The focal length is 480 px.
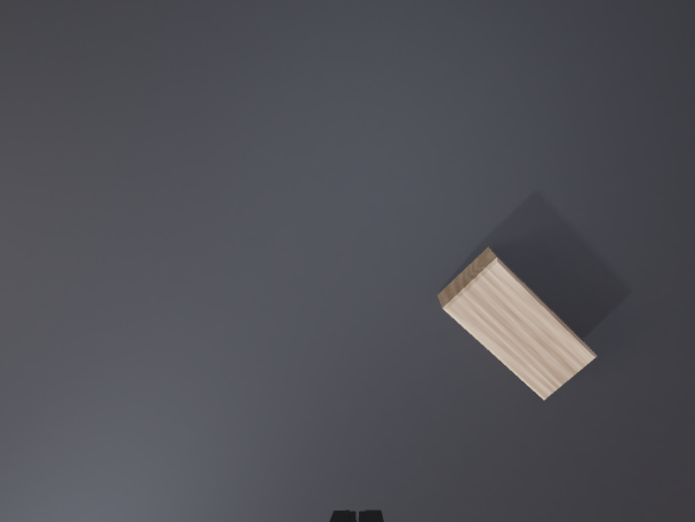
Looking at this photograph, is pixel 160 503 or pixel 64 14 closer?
pixel 64 14

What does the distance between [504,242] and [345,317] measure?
0.076 meters

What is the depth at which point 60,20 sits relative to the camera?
0.178 meters

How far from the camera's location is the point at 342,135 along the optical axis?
0.187m

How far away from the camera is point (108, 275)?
20.9 cm

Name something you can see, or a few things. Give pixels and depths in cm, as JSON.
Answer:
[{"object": "block", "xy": [514, 324], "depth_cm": 19.3}]

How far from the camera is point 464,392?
22.3 cm

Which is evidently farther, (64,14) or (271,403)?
(271,403)

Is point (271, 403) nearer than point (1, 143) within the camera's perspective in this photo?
No

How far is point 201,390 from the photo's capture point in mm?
226

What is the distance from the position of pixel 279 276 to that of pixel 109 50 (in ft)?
0.340

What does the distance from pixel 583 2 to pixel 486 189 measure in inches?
2.93

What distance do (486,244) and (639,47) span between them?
0.304 feet

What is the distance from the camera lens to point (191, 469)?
0.241m

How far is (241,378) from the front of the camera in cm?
22.3

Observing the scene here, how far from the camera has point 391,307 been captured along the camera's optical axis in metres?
0.210

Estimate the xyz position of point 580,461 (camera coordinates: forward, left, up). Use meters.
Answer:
(0.235, -0.118, -0.101)

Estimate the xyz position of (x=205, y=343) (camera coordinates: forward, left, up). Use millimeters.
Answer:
(218, 63, -37)
